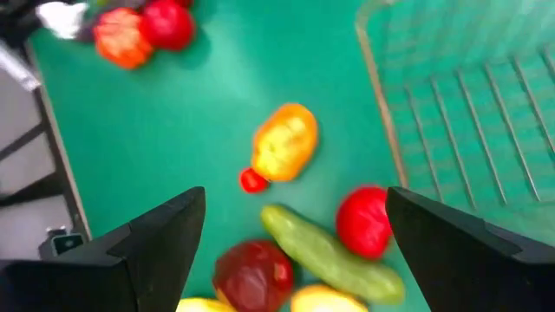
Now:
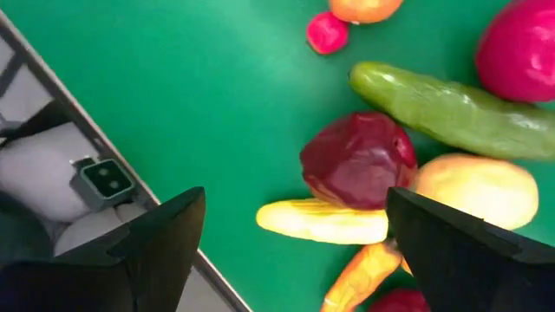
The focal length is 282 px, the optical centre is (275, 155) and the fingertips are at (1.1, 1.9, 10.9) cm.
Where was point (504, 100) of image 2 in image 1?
[352, 252]
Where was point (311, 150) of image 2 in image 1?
[222, 260]
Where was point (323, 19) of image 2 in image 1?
[249, 172]
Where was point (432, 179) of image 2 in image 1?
[299, 302]
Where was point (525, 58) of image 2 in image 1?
[356, 229]
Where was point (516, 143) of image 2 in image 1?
[354, 283]
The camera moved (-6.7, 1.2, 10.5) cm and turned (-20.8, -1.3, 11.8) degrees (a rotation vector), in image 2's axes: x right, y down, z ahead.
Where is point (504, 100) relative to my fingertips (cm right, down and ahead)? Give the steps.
Same point in image 1: (352, 252)
Lens distortion: small
Without the rotation = (352, 252) rotated by (20.8, 1.3, -11.8) degrees = (363, 130)
Shift in x = 363 - 504 = -141 px
Pixels from centre = 363 - 275 = 88 px
Depth = (focal length · move right - pixels from centre · move ahead) / shift = (282 · (-6.7) - 88 · 10.5) / (-141) = (-1889.4 - 924) / (-141) = -2813.4 / (-141) = 20.0 cm
Right of the camera ≈ 16.5 cm
Down from the camera ≈ -3.9 cm
From the fingertips = (right, down, depth) - fingertips = (16.5, -3.9, 20.0) - (1.1, 1.9, 10.9) = (15.4, -5.8, 9.1) cm
If I closed now, would that point be between the fingertips? no
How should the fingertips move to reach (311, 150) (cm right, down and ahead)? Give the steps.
Same point in image 1: (222, 260)
Lens distortion: small
Without the rotation = (222, 260) rotated by (20.8, 1.3, -11.8) degrees = (243, 161)
Shift in x = 243 - 311 = -68 px
Pixels from centre = 243 - 275 = -32 px
Depth = (focal length · move right - pixels from centre · move ahead) / shift = (282 · (-6.7) - (-32) · 10.5) / (-68) = (-1889.4 - (-336)) / (-68) = -1553.4 / (-68) = 22.8 cm
Right of the camera = (x - centre x) · depth / focal length = (311 - 275) · 22.8 / 282 = 2.9 cm
Down from the camera = (y - centre y) · depth / focal length = (150 - 155) · 22.8 / 282 = -0.4 cm
From the fingertips = (right, down, depth) - fingertips = (2.9, -0.4, 22.8) - (1.1, 1.9, 10.9) = (1.8, -2.3, 11.9) cm
If I closed now, would that point be between the fingertips? no
